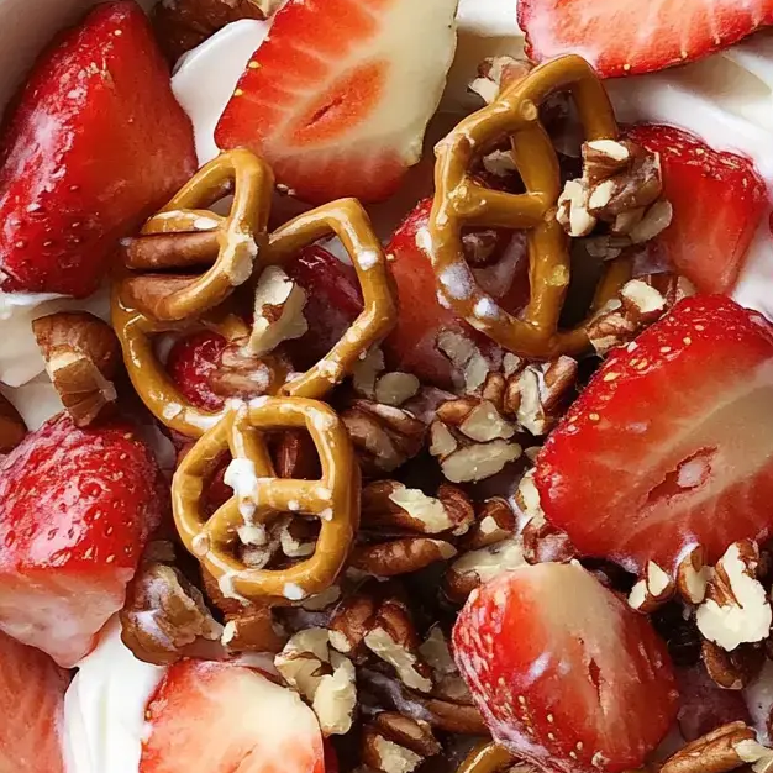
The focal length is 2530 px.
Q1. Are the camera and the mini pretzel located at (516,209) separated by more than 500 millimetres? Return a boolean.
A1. false

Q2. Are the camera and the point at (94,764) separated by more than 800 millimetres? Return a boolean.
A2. false

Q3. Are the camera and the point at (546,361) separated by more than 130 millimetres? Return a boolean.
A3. true

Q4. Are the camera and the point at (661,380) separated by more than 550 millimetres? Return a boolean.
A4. false

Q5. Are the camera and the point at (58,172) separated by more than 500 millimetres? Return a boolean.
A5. false

